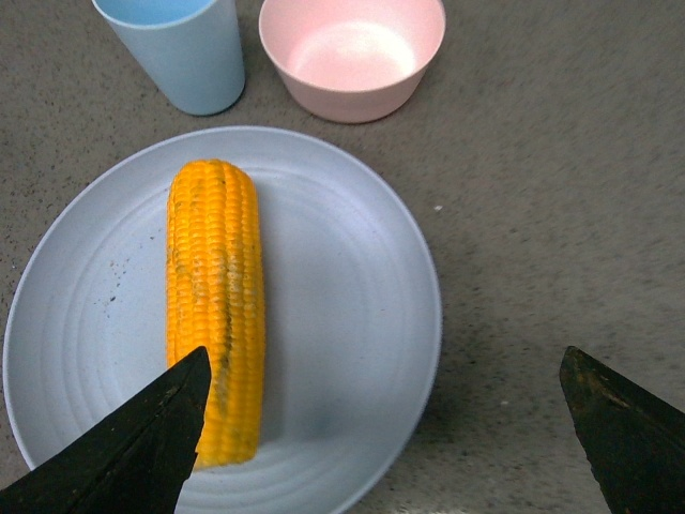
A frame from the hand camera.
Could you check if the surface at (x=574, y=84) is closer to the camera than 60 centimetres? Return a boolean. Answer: True
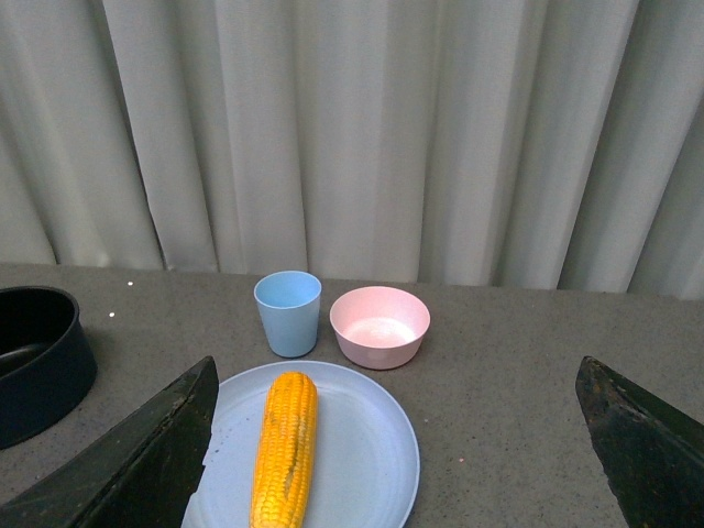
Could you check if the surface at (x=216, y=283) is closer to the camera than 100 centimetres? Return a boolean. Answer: True
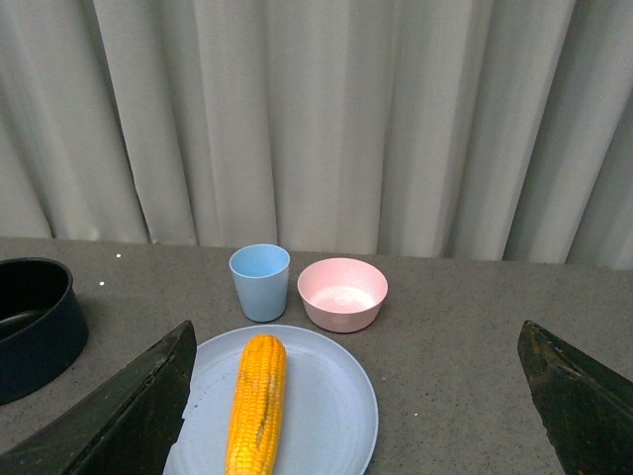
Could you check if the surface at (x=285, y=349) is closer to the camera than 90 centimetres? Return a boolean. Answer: True
